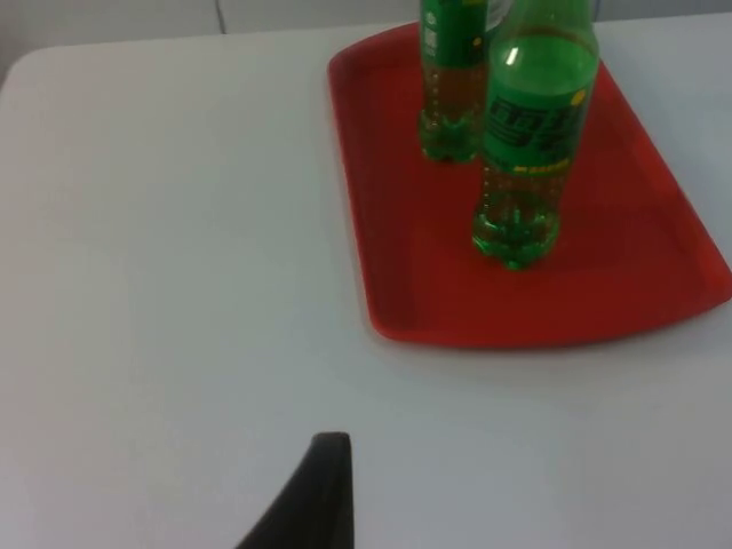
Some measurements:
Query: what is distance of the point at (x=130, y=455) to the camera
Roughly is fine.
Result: Estimated at 43 centimeters.
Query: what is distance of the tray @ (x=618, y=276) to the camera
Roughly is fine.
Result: Estimated at 51 centimeters.
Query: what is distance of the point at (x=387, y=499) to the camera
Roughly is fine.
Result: Estimated at 41 centimeters.
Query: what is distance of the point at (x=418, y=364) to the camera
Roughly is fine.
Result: Estimated at 46 centimeters.
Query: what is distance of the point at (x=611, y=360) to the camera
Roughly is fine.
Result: Estimated at 46 centimeters.
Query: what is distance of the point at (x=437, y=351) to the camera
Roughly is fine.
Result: Estimated at 47 centimeters.
